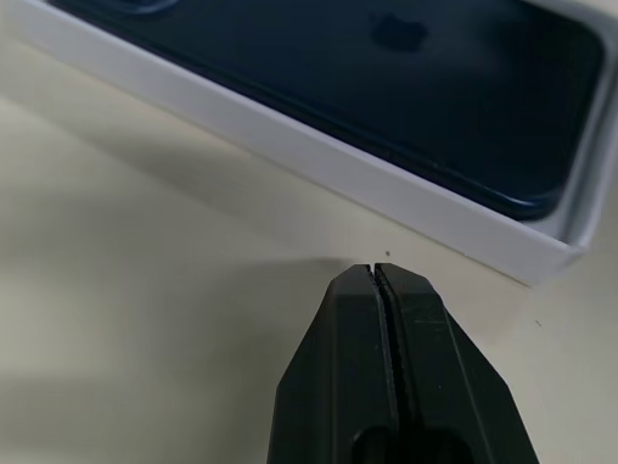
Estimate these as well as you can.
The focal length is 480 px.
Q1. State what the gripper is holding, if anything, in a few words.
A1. Nothing; its jaws are closed and empty.

Q2. Of pixel (122,341) and pixel (166,173), which has the smaller depth? Return JSON.
A2. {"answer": "pixel (122,341)"}

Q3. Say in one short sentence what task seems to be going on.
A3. The gripper seems to be approaching a phone in an open box, perhaps to pick it up or move it.

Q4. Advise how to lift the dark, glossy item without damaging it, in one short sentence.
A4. Grip it gently by its side edges and avoid scraping its glossy surface.

Q5. I need to know if the white box seen at (303,152) is closer than 5 cm to the camera. Return JSON.
A5. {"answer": false}

